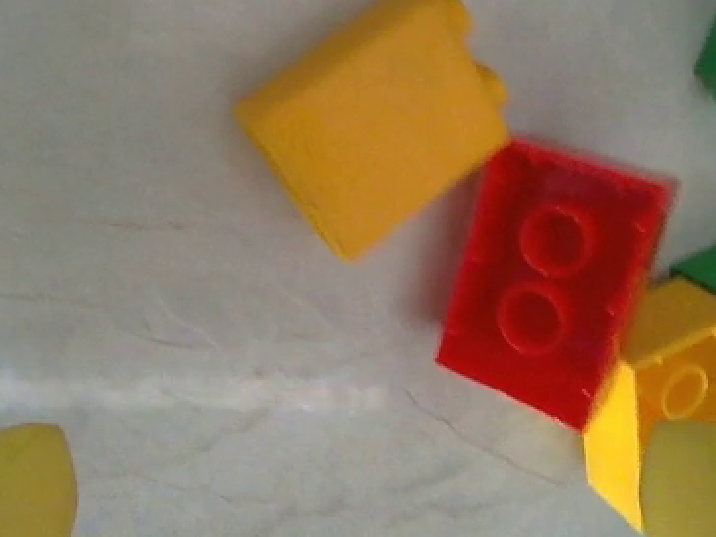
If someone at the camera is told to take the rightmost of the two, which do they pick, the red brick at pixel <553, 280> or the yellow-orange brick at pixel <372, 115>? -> The red brick
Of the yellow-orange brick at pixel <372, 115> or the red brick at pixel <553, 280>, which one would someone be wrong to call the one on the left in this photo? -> The red brick
